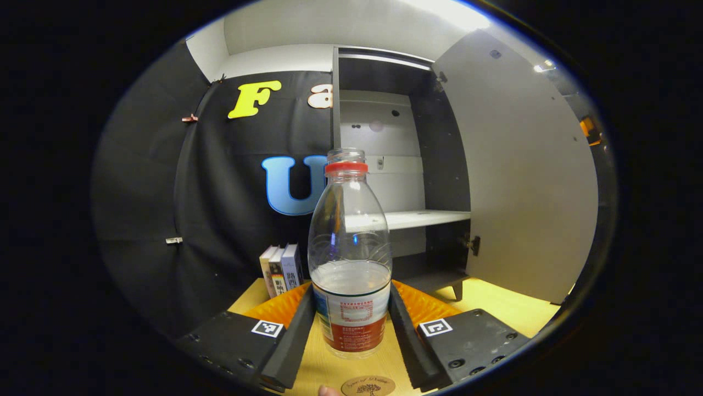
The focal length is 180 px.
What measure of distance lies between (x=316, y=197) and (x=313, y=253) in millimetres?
683

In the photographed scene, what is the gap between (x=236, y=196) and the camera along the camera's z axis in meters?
0.695

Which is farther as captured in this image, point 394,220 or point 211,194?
point 211,194

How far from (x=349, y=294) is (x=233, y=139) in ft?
3.106

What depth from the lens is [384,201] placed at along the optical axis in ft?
2.118

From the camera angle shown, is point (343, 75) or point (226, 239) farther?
point (226, 239)

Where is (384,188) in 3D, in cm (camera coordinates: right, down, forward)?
(12.5, -5.2, 64.4)

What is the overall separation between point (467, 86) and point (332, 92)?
14.99 inches

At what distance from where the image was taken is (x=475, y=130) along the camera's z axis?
0.343 m

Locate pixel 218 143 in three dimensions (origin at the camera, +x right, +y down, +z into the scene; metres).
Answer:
(-0.681, -0.332, 0.674)

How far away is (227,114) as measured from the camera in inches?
26.97

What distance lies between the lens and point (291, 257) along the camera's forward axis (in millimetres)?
391

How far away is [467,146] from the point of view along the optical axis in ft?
1.280

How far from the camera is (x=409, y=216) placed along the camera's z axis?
1.499 ft

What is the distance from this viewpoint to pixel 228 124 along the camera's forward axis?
689 mm

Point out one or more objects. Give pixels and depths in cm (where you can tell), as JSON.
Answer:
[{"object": "coaster", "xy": [368, 386]}, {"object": "bottle", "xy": [350, 259], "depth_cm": 9.9}, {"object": "table", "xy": [511, 308]}]

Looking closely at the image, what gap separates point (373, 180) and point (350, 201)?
1.780 ft

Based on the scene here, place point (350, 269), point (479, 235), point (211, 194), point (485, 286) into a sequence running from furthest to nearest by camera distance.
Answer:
1. point (211, 194)
2. point (485, 286)
3. point (479, 235)
4. point (350, 269)
